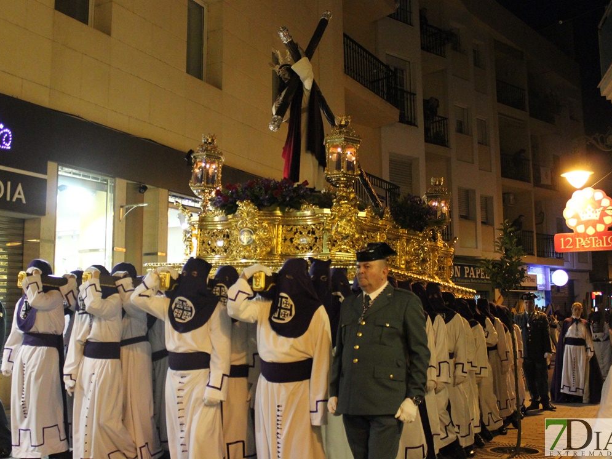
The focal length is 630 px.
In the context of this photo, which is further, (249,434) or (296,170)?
(296,170)

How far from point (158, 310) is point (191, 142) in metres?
7.29

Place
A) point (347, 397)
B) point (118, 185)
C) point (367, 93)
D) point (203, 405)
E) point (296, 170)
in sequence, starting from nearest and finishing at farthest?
point (347, 397) → point (203, 405) → point (296, 170) → point (118, 185) → point (367, 93)

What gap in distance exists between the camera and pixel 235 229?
332 inches

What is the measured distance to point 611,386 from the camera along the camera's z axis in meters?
4.08

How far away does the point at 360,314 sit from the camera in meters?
5.20

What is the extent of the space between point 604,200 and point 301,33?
888 cm

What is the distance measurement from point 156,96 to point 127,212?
2393 mm

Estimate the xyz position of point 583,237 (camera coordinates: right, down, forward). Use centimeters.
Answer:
(555, 17, 1260)

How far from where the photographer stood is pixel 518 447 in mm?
8165

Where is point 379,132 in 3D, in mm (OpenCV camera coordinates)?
(2583, -3393, 21930)

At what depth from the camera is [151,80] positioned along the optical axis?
12.2 metres

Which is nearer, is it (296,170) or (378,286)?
(378,286)

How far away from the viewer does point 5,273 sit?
941 cm

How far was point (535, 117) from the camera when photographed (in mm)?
30585

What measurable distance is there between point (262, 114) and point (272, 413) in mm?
10598

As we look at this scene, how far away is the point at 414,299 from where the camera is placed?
514 cm

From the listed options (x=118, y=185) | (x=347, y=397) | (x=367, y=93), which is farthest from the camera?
(x=367, y=93)

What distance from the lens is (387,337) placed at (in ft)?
16.4

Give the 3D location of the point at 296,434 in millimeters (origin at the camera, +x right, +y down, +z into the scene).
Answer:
(-90, 1866, 5702)

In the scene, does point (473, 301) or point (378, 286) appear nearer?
point (378, 286)

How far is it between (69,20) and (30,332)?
19.0 ft

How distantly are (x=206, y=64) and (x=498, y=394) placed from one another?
367 inches
